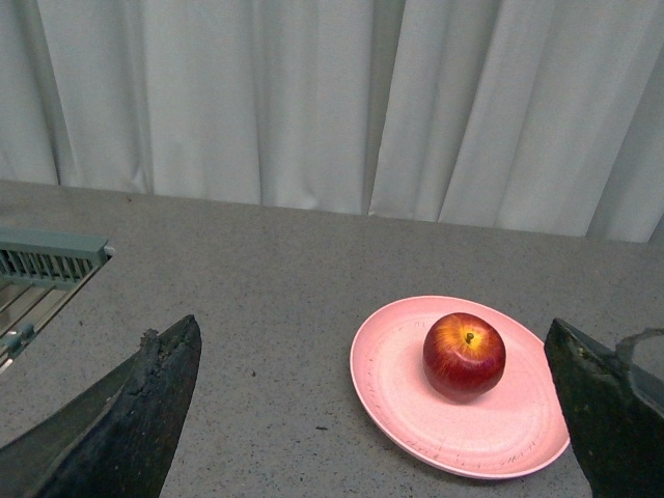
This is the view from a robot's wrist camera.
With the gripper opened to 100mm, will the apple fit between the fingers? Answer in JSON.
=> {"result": true}
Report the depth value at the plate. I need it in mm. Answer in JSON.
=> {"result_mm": 413}
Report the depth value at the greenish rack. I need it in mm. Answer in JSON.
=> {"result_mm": 651}
